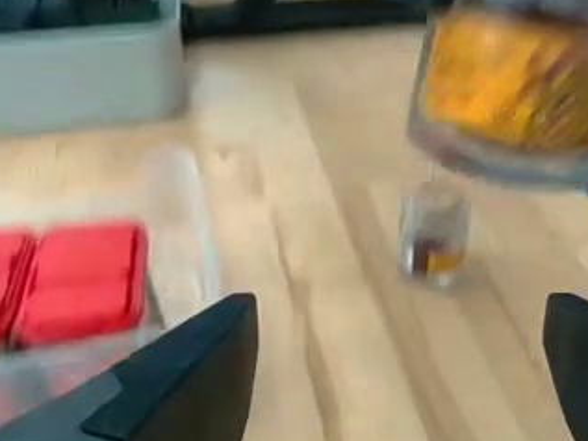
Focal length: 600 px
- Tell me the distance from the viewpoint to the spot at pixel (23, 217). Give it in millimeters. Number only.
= 431
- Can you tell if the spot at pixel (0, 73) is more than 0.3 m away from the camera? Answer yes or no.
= yes
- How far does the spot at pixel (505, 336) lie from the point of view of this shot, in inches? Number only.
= 13.0
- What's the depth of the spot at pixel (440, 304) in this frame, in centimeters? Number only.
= 35.1
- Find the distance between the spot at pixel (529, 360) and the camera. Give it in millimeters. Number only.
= 316
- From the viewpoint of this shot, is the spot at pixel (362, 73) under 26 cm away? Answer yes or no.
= no
